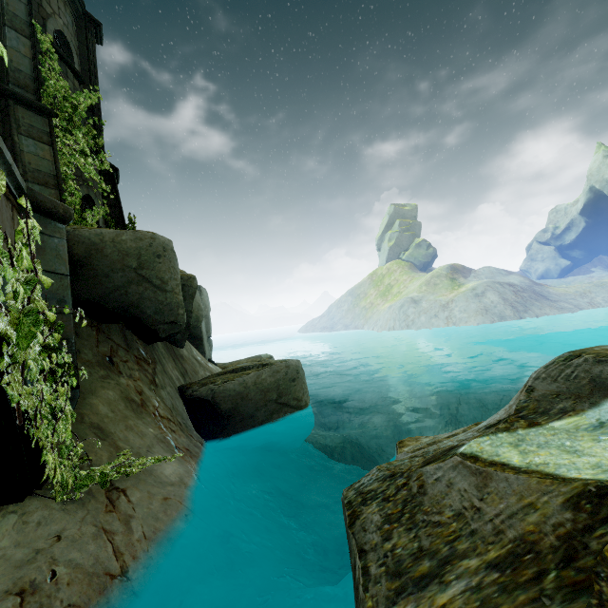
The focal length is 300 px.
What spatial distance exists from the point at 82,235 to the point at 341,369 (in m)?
35.3

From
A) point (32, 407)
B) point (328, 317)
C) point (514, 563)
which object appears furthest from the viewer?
point (328, 317)

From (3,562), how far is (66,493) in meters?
0.87

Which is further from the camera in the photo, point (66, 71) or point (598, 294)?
point (598, 294)

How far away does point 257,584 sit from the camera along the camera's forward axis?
379cm

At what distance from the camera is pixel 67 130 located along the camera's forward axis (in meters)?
8.58

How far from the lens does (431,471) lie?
7.00ft

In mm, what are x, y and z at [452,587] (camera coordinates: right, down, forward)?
(662, 1263, 1354)

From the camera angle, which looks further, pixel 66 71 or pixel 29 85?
pixel 66 71

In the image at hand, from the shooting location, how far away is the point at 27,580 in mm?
3010

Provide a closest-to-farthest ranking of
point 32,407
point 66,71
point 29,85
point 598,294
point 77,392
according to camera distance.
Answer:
point 32,407, point 77,392, point 29,85, point 66,71, point 598,294

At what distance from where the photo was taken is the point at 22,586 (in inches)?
116

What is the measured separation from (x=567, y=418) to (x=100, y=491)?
542 centimetres

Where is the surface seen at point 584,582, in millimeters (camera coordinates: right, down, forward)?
(1027, 1020, 1112)

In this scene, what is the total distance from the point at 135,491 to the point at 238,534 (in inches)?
67.5

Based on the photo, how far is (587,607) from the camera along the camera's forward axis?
104 centimetres

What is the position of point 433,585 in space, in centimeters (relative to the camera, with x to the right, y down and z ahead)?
(60, 131, 142)

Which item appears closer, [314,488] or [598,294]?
[314,488]

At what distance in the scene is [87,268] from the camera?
21.4 feet

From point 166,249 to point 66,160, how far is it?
13.9 feet

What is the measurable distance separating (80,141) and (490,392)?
1052 inches

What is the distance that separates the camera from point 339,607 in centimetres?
328

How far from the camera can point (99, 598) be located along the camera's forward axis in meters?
3.18
